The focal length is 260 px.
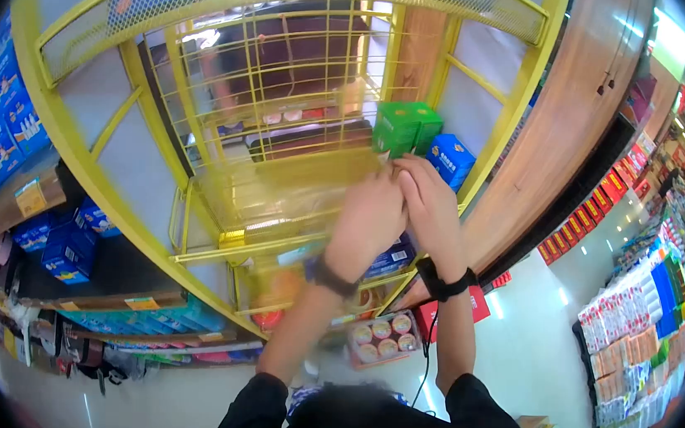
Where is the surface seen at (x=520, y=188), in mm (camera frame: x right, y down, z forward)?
(391, -51, 460)

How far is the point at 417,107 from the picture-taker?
15.95 inches

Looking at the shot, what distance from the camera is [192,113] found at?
455 mm

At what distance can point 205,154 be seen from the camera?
0.552 meters

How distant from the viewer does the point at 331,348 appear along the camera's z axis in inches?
48.40

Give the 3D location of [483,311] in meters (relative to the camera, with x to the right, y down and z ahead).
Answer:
(0.734, 0.518, 1.120)

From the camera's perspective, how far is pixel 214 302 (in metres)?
0.458

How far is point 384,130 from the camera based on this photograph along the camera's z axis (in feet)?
1.351

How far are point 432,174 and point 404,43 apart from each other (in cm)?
34.8

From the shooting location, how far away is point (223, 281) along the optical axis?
58.4 centimetres

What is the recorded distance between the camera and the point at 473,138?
345 mm

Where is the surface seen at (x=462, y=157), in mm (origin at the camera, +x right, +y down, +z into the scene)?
(180, -83, 345)

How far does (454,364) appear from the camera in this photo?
0.333m
